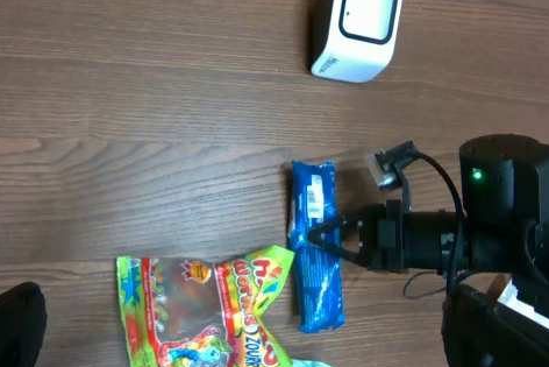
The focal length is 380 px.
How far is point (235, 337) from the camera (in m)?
0.361
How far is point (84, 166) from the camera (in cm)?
39.0
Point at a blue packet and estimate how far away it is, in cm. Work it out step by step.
Location: (313, 195)
Opposite edges: (308, 164), (320, 328)
Apparent size = √((320 - 308)² + (328 - 164)²) = 164 px
Physical size ≈ 17.8 cm
Distance from the camera = focal length × physical size / apparent size = 380 × 17.8 / 164 = 41.2 cm
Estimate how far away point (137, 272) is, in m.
0.368
